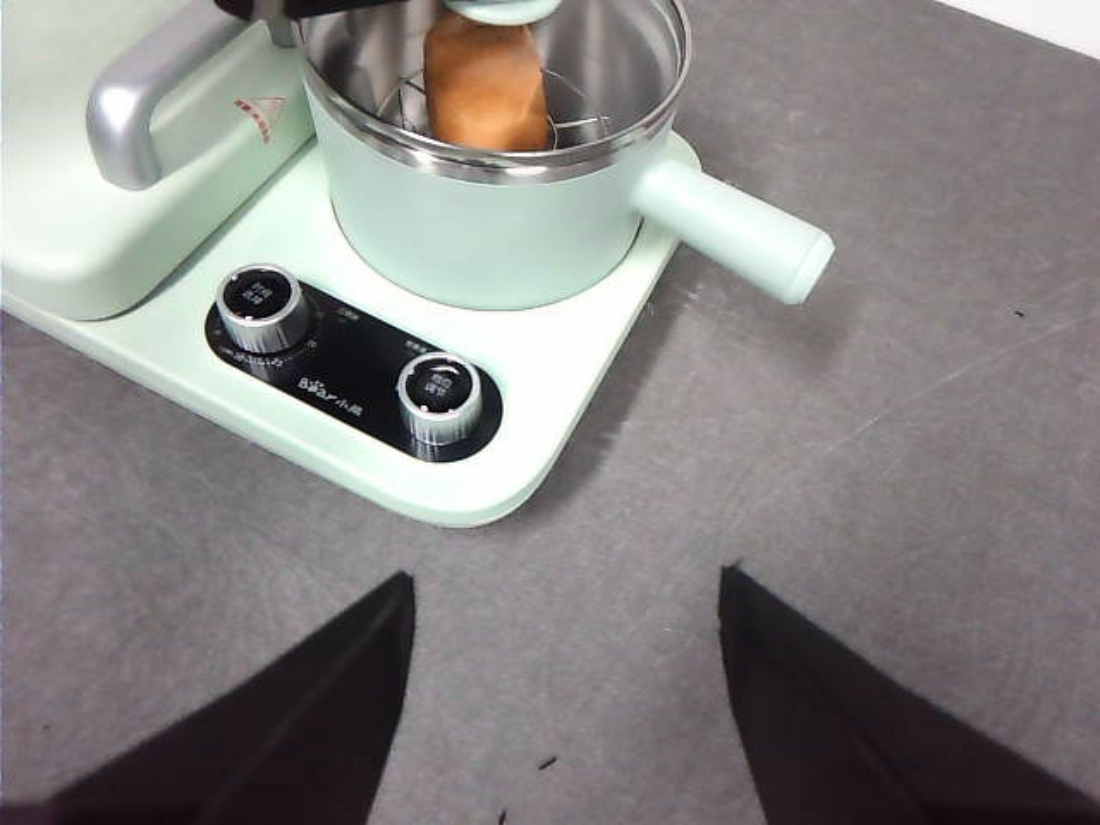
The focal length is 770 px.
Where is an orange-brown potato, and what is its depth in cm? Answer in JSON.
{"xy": [488, 85], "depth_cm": 30.6}
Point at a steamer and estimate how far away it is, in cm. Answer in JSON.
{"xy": [499, 226], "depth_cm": 30.7}
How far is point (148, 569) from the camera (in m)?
0.34
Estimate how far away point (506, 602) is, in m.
0.34
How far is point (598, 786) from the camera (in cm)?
31.2
